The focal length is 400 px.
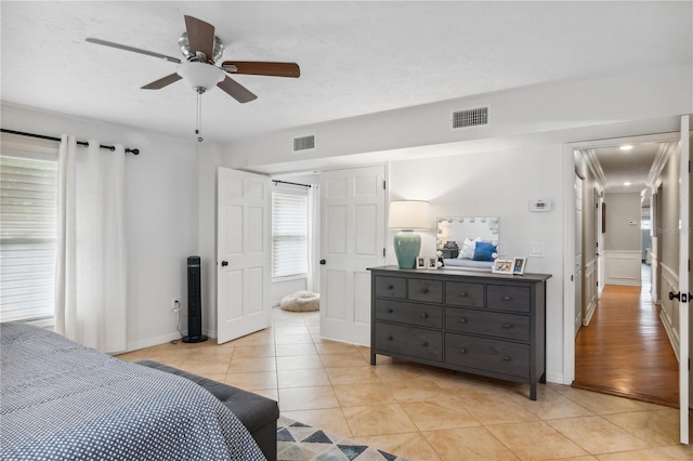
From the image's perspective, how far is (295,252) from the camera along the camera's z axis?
7.24 meters

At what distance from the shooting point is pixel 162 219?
461 centimetres

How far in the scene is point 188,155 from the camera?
4.88 meters

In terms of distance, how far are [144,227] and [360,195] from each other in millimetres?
2436

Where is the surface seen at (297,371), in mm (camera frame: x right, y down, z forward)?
(-458, 1313, 3697)

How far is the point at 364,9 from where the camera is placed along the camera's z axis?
6.49 feet

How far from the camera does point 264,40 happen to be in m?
2.30

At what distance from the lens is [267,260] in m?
5.24

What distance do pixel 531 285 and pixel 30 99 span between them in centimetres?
434

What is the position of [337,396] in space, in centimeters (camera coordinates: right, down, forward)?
(-7, 131, 314)

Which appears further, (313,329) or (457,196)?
(313,329)

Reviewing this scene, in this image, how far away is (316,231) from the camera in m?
7.30

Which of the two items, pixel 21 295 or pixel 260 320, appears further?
pixel 260 320

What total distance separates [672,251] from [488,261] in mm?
2255

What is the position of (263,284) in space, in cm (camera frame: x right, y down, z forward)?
(-108, 70, 518)

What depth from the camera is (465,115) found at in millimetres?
3354

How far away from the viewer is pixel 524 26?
2127mm

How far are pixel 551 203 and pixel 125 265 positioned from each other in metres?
4.19

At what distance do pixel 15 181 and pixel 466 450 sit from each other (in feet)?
13.8

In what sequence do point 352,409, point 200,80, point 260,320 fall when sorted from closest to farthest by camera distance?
1. point 200,80
2. point 352,409
3. point 260,320

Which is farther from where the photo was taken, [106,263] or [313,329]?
[313,329]

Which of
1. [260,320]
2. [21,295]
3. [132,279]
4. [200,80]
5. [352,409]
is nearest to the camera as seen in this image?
[200,80]

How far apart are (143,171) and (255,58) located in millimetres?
2546
